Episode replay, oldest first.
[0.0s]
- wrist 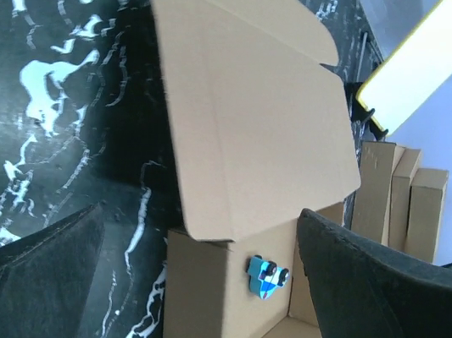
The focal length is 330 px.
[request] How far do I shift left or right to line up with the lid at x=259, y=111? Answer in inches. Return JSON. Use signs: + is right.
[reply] {"right_in": 1.9}
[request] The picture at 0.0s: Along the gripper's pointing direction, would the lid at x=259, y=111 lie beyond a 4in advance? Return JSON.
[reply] {"estimate": true}
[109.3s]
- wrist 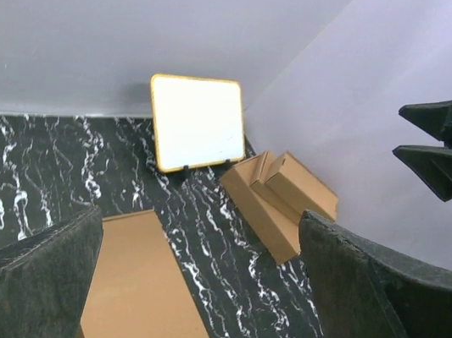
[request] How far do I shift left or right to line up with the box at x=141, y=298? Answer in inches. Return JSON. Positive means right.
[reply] {"right_in": -3.6}
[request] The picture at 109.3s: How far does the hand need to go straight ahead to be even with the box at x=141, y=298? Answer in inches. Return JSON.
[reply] {"estimate_in": 3.8}
